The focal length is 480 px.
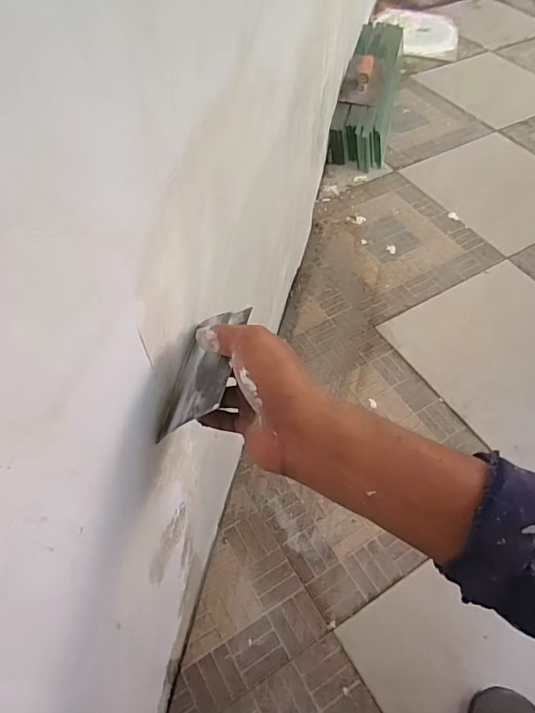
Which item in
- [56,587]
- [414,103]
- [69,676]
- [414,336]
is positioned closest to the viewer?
[56,587]

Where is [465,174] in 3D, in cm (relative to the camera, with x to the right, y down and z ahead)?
(51.6, -47.4, 126.0)

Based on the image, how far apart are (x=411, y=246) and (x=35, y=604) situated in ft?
3.484

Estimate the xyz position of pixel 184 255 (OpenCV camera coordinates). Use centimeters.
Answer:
(-6.0, -7.3, 34.9)

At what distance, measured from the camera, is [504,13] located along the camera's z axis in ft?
6.387

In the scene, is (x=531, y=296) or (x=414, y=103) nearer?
(x=531, y=296)

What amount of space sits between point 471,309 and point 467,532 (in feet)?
2.792

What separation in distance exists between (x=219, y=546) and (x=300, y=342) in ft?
1.334

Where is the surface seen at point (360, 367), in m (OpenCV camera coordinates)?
(0.179, 0.021, 0.925)

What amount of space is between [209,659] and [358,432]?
54.1cm

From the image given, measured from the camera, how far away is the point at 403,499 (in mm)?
266

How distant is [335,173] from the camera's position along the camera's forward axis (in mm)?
1277

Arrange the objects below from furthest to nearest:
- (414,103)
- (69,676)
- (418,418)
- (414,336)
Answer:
(414,103) → (414,336) → (418,418) → (69,676)

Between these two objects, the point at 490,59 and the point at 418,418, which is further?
the point at 490,59

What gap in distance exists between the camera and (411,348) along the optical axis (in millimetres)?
961

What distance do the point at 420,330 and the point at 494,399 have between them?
0.195m

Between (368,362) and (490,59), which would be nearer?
(368,362)

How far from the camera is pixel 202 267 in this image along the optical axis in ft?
1.290

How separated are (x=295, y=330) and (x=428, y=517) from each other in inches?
28.23

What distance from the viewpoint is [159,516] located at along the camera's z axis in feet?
1.413

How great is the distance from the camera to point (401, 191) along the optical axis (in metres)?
1.239

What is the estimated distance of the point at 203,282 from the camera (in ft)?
1.329

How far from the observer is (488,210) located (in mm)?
1231
